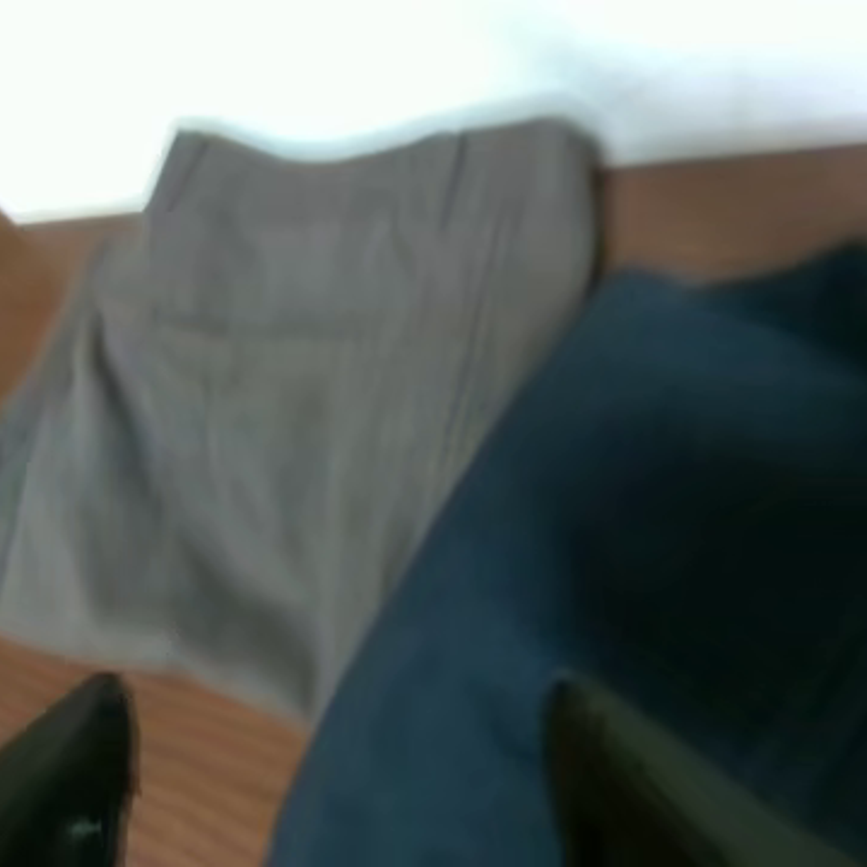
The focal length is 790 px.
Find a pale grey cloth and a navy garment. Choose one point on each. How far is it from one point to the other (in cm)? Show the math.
Pale grey cloth: at (220, 458), depth: about 34.2 cm
Navy garment: at (771, 528), depth: about 22.8 cm
Difference in the image plane: about 18.0 cm
Depth difference = 34.2 - 22.8 = 11.4 cm
Distance = sqrt(difference in the image plane^2 + depth difference^2) = sqrt(18.0^2 + 11.4^2) = 21.3 cm
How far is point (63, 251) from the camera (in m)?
0.54
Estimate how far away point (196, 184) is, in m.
0.40
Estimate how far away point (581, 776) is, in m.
0.08
